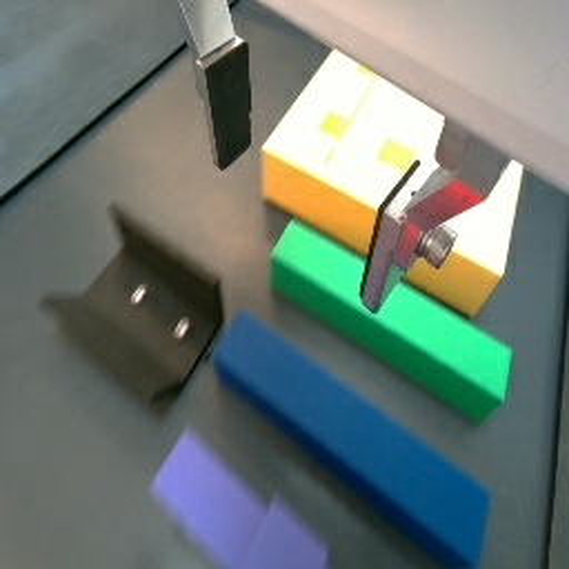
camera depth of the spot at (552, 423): 283 mm.
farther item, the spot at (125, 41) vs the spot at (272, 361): The spot at (125, 41).
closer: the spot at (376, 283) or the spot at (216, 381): The spot at (376, 283).
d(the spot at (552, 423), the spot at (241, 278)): 281 mm.
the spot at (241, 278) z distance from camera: 336 mm.
